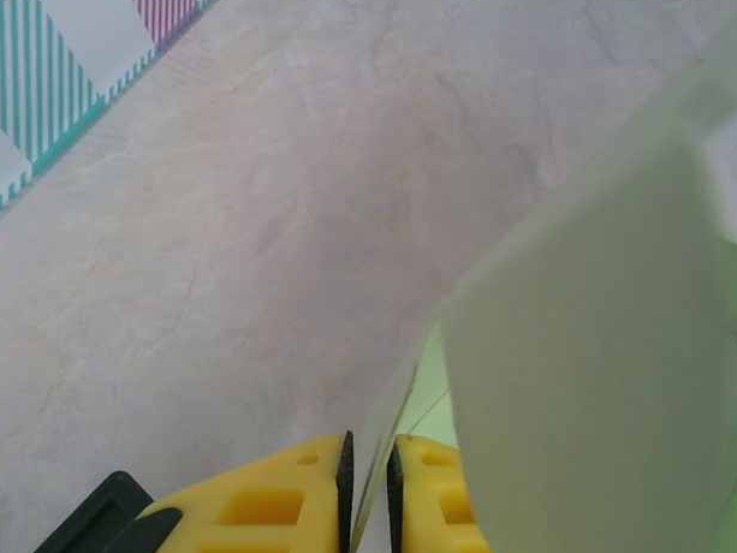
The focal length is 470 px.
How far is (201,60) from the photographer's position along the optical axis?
1.317ft

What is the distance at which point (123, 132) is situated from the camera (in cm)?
34.8

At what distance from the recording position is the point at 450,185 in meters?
0.28

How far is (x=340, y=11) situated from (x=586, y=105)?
24.4cm

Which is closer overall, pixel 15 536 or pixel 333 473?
pixel 333 473

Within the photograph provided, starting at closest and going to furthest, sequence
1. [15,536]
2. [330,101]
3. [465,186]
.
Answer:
[15,536]
[465,186]
[330,101]

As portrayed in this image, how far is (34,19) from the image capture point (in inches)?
13.31

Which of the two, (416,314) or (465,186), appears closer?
(416,314)

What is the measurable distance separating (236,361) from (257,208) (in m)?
0.10

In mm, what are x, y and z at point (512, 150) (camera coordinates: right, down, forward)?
(89, -77, 291)

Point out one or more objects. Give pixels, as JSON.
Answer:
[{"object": "box", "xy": [590, 354]}]

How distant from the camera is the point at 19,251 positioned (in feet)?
0.92

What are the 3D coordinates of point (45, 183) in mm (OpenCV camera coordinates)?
(-221, -64, 320)

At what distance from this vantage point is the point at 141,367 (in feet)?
0.74

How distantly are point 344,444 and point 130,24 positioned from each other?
468 mm

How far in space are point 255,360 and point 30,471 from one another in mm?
104

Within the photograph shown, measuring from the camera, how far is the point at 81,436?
8.08 inches

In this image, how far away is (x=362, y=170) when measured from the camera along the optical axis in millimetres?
294
